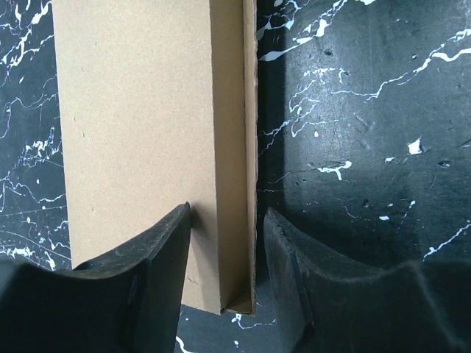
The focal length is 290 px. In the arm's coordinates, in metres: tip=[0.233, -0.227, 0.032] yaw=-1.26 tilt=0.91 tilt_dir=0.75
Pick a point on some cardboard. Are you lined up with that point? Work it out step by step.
Cardboard: pixel (152, 95)
Spot straight below the gripper: (226, 215)
Offset right in the image ≈ -0.041 m
Offset up in the image ≈ 0.062 m
Image right, in the arm's axes = (cos(yaw), sin(yaw)) = (cos(-1.26), sin(-1.26)) = (0.306, -0.952)
Image up, in the arm's axes = (-sin(yaw), cos(yaw)) = (0.952, 0.306)
Move = offset right × image right + offset up × image up = -0.041 × (0.306, -0.952) + 0.062 × (0.952, 0.306) = (0.046, 0.058) m
New position = tip + move = (0.233, -0.227) + (0.046, 0.058) = (0.279, -0.169) m
Length of the move = √(0.046² + 0.058²) = 0.074 m
Lined up (within 0.02 m)? 0.074 ≥ 0.02, so no
